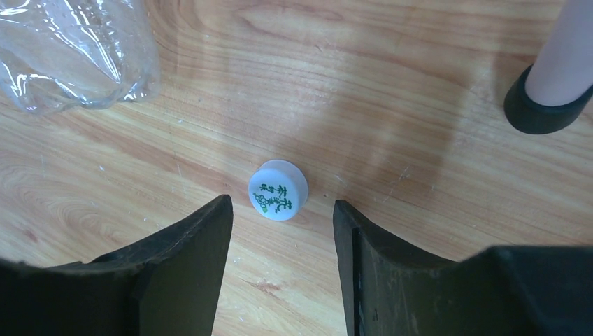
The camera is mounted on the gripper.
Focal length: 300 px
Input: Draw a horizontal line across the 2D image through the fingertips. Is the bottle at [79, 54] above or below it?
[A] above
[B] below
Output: A
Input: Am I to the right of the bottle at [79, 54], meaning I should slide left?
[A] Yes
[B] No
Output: A
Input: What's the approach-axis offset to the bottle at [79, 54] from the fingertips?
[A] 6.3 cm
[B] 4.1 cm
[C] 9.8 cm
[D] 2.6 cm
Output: D
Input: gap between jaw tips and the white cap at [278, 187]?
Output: 0.9 cm
